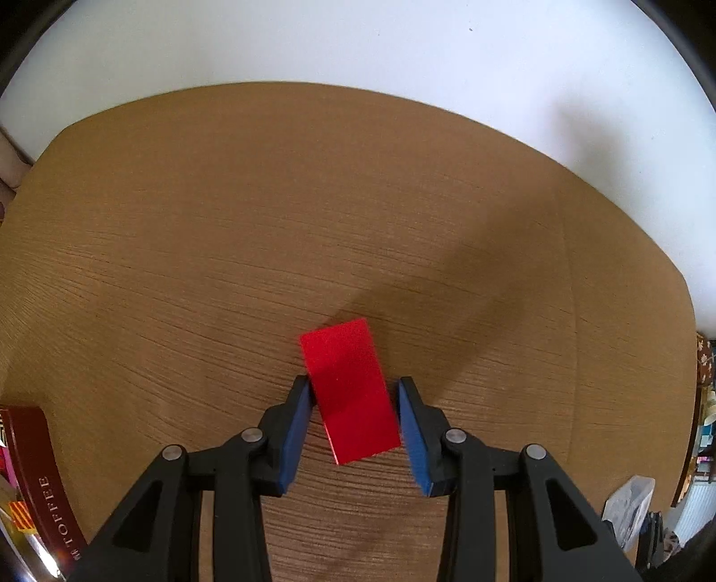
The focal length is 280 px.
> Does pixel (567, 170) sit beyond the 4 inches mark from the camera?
yes
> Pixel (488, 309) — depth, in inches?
Its depth is about 6.6 inches.
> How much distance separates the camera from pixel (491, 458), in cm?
Somewhere near 6.9 centimeters.
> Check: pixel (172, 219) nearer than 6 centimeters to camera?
no
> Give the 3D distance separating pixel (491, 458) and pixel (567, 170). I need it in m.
It comes to 0.320 meters.
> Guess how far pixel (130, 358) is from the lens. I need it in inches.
Looks like 5.3 inches.
